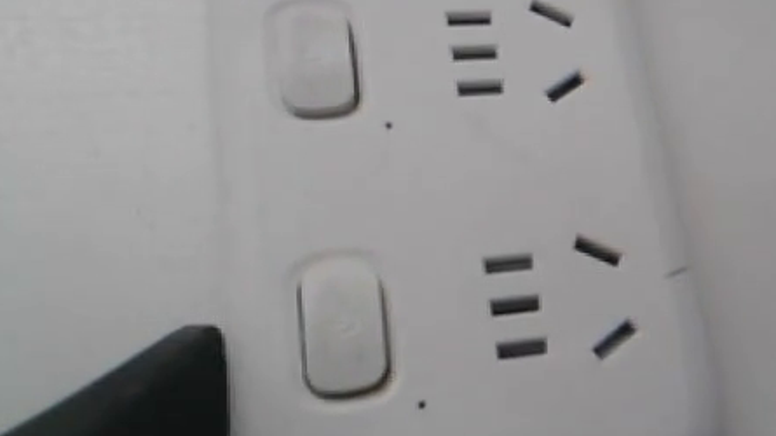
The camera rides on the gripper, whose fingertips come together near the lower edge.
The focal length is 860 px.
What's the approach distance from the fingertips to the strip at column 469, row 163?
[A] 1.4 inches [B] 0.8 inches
B
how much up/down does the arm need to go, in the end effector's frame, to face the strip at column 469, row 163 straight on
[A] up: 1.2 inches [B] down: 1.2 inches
A
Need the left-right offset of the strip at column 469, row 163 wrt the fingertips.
left: 0.3 inches
